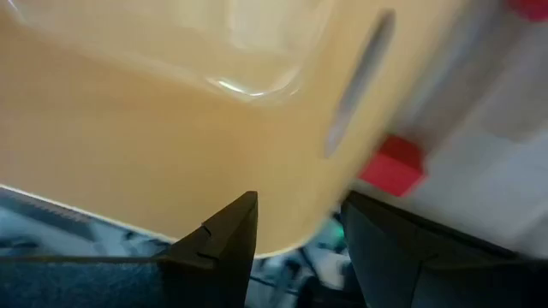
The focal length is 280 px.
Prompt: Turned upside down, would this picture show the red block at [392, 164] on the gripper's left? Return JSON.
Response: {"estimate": "yes"}

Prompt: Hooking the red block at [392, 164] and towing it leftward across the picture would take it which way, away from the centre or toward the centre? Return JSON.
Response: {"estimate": "toward the centre"}

